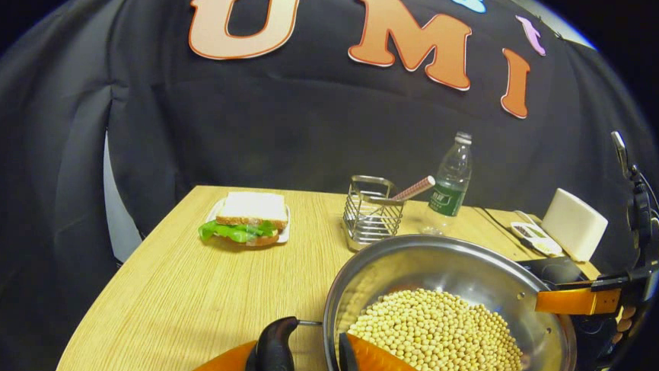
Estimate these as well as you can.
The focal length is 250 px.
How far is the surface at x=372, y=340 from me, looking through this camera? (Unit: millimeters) It's roughly 170 mm from the lens.
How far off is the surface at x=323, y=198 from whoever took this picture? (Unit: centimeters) The camera is 55.4 cm from the surface at x=323, y=198.
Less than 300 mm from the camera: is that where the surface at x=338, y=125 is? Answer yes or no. no
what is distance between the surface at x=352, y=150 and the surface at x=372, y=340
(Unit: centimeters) Estimated: 55.2 cm.
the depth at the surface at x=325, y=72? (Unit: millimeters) Estimated at 566 mm.
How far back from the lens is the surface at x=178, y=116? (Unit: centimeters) Somewhere near 58.2 cm.
